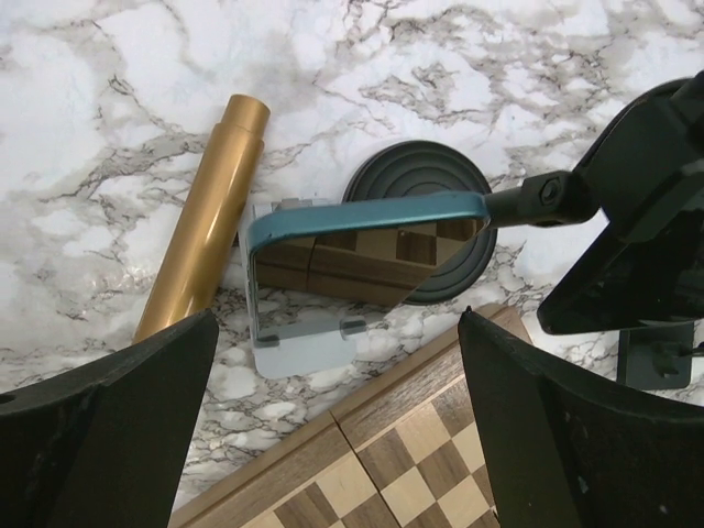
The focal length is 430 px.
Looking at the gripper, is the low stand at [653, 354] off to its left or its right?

Right.

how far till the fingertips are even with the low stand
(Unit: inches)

3.5 in from the fingertips.

